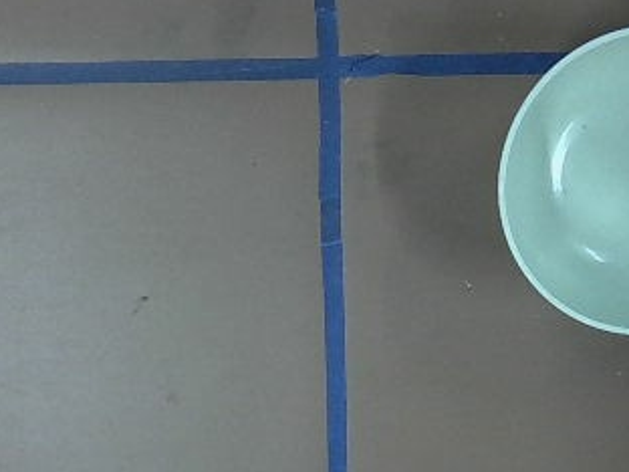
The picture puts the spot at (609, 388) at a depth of 18.4 inches.
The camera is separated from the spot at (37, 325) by 18.5 inches.
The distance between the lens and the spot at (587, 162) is 17.6 inches.
